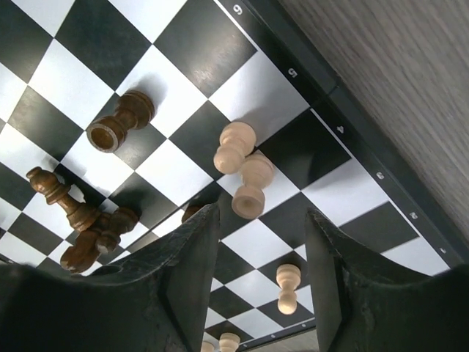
**Along the tool's pointing axis, how far past the tip is the board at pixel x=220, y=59?**
4.0 centimeters.

**What lateral offset do the fingertips have to make up to be aligned with the board?**
1.6 centimeters left.

